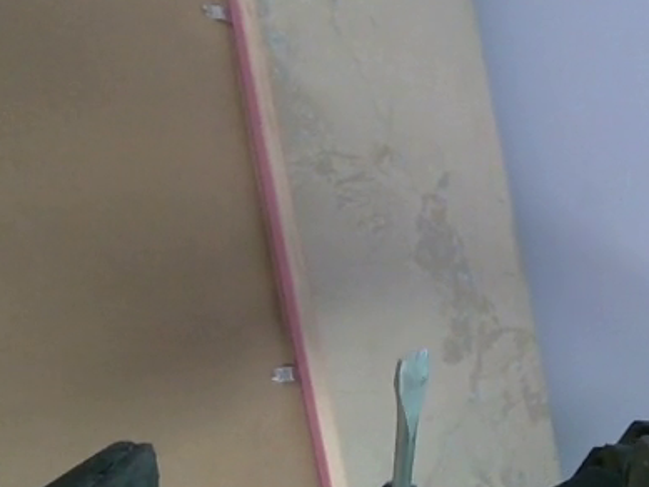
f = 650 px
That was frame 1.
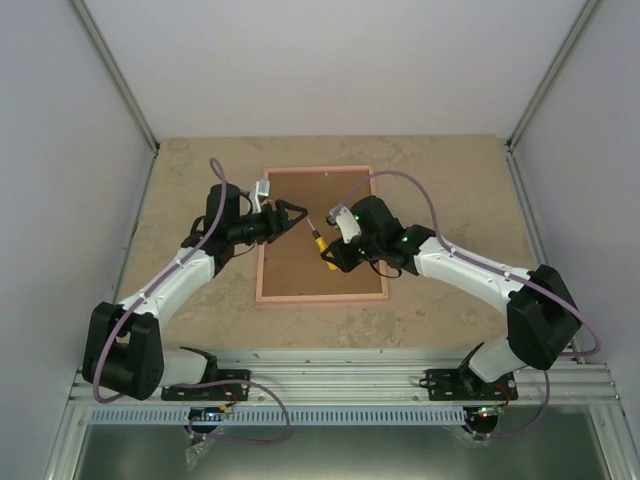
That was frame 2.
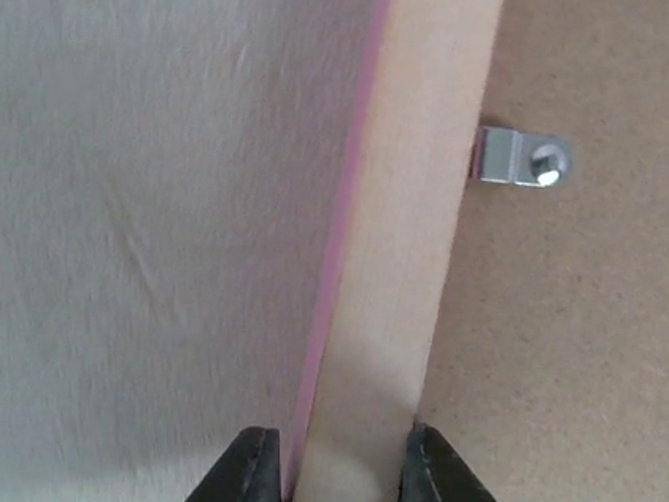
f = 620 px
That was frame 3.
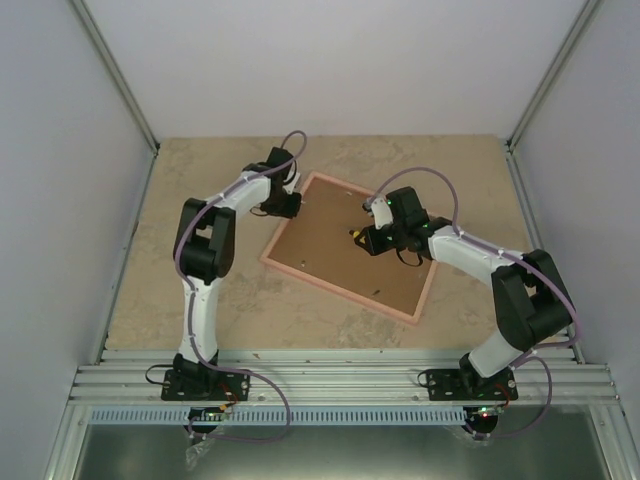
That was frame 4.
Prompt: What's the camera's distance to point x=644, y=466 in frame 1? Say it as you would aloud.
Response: Eighty-four millimetres.

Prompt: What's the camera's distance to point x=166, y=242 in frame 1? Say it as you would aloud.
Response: Three hundred six millimetres.

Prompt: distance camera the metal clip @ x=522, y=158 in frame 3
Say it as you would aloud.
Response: Ninety-eight millimetres.

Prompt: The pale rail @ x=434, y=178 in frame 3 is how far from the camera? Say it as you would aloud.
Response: Eighty-five millimetres.

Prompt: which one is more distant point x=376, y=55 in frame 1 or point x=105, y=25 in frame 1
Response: Point x=376, y=55 in frame 1.

